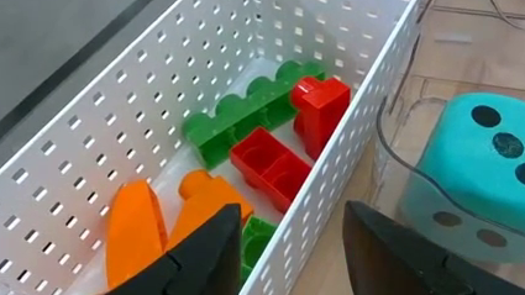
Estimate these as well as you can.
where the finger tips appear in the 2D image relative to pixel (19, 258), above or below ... above
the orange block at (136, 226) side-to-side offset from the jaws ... 9.3 centimeters left
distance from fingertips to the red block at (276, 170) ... 17.2 centimeters
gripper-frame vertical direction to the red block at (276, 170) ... down
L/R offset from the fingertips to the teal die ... 12.7 centimeters right
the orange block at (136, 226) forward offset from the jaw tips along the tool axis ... 13.9 centimeters
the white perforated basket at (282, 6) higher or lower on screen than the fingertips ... higher
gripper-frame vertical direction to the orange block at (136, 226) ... down
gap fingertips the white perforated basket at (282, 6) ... 26.3 centimeters
